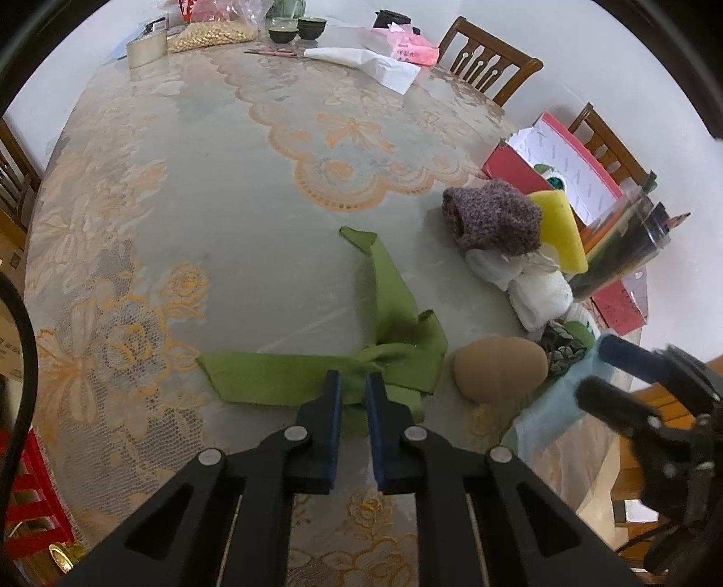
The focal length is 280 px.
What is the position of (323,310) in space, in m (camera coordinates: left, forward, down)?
(0.014, 0.155, 0.001)

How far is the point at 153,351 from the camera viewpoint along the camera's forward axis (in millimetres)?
122

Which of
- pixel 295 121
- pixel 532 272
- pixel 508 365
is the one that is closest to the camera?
pixel 508 365

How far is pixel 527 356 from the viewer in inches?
4.98

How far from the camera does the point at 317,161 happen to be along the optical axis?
20.2 cm

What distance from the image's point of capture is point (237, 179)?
0.583 feet

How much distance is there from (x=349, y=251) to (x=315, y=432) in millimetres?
119

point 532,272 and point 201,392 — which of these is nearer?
point 201,392

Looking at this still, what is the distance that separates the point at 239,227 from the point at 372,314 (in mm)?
101

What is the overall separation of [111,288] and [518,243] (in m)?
0.27

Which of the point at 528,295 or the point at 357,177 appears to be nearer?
the point at 528,295

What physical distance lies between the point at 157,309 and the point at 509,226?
0.740 feet

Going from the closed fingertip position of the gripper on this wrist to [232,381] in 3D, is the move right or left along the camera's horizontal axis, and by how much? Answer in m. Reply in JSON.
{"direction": "left", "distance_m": 0.058}

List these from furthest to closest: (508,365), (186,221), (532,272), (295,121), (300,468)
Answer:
(295,121), (532,272), (186,221), (508,365), (300,468)

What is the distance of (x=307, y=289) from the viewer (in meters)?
0.16

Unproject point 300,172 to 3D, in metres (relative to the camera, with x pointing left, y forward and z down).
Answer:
(0.038, 0.193, -0.105)

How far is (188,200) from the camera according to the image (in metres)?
0.16

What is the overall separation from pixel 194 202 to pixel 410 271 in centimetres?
15.9

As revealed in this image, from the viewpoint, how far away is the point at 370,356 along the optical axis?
140mm

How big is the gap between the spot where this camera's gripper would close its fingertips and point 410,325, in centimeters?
4.5

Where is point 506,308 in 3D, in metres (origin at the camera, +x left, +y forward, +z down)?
(-0.121, 0.189, 0.000)

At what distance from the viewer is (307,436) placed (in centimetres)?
7.8

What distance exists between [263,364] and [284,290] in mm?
45

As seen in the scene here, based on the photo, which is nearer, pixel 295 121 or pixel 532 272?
pixel 532 272

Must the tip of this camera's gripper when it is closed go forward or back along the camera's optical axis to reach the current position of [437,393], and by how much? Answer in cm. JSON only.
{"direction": "forward", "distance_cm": 2.1}

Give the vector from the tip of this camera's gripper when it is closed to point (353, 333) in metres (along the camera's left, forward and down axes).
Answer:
(-0.002, 0.024, -0.021)

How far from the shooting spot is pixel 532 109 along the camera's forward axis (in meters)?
0.79
